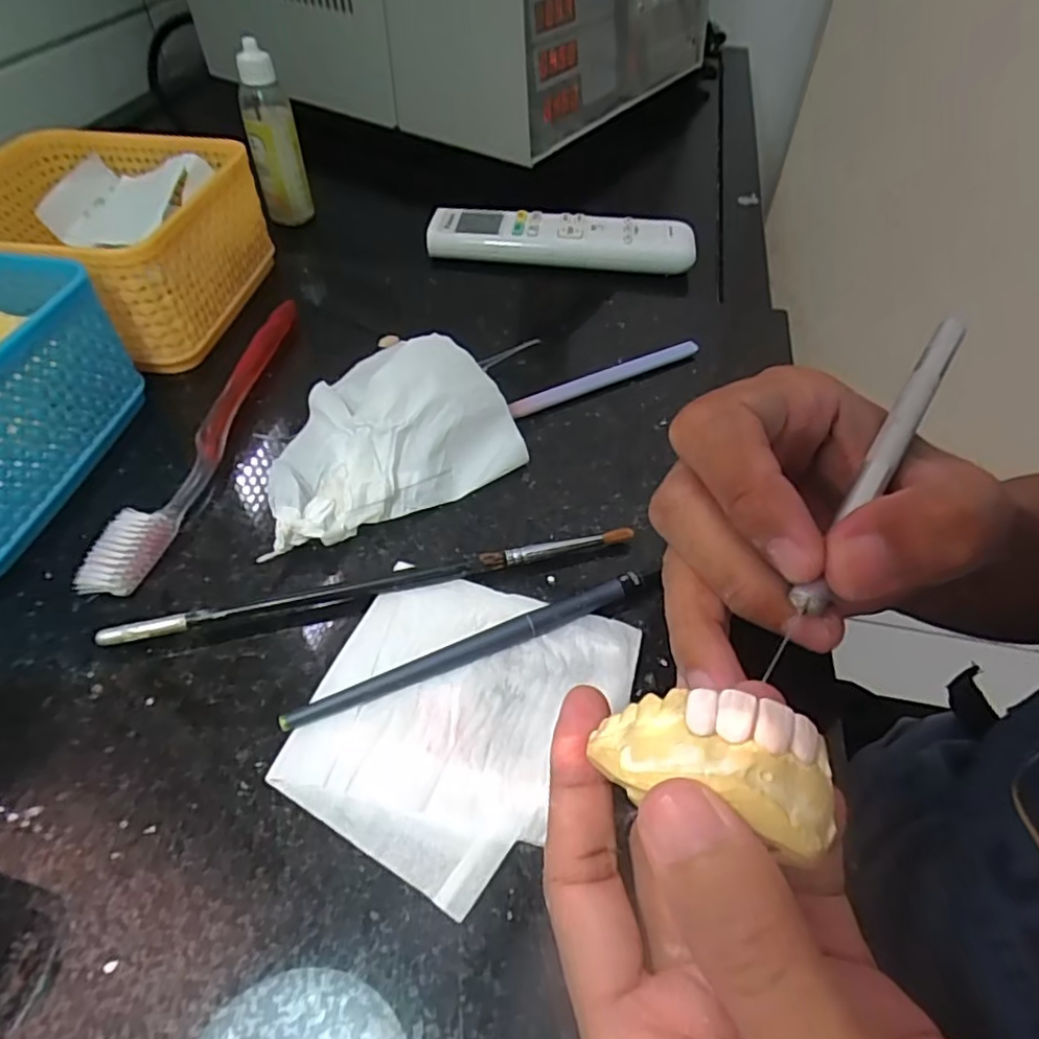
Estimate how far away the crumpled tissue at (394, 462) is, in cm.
26.6
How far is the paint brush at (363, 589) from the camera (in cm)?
23.1
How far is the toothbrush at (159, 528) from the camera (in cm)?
28.2
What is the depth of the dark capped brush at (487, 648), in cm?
21.5
